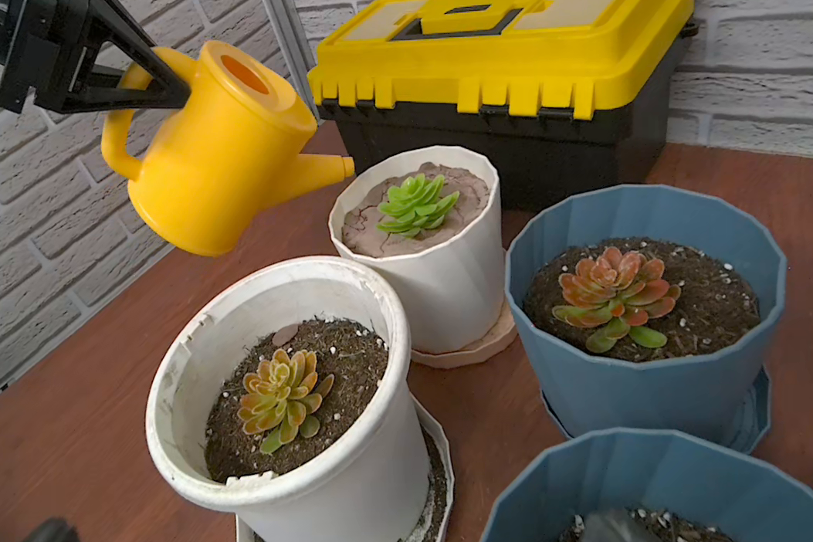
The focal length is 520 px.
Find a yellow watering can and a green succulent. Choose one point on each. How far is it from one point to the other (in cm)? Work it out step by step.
Yellow watering can: pixel (225, 164), depth ≈ 36.2 cm
Green succulent: pixel (415, 208), depth ≈ 40.5 cm
Offset across the image ≈ 14.1 cm
Depth offset = 40.5 − 36.2 = 4.3 cm
Total distance = √(offset across the image² + depth offset²) = √(14.1² + 4.3²) = 14.7 cm
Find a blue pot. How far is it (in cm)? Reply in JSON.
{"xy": [652, 469], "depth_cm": 23.3}
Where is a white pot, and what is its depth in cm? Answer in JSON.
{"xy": [333, 514], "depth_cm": 28.7}
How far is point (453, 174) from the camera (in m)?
0.442
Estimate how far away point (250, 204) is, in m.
0.391
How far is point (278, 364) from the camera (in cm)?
34.5
